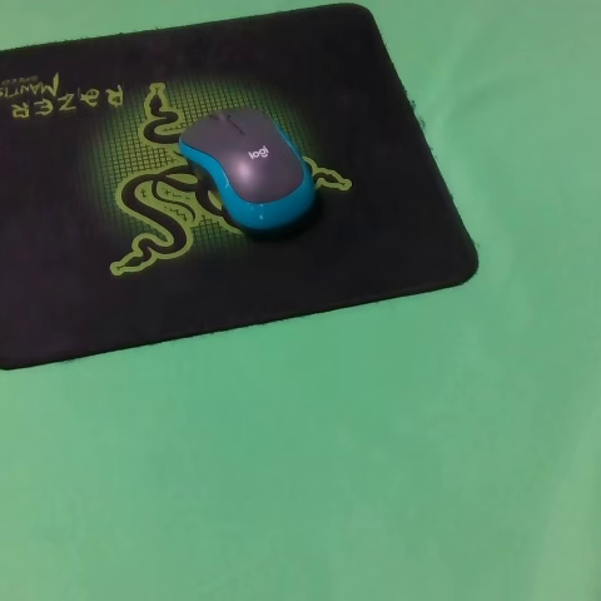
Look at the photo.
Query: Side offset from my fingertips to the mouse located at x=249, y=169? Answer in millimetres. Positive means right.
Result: -11
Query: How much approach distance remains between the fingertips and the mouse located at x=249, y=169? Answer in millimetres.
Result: 310
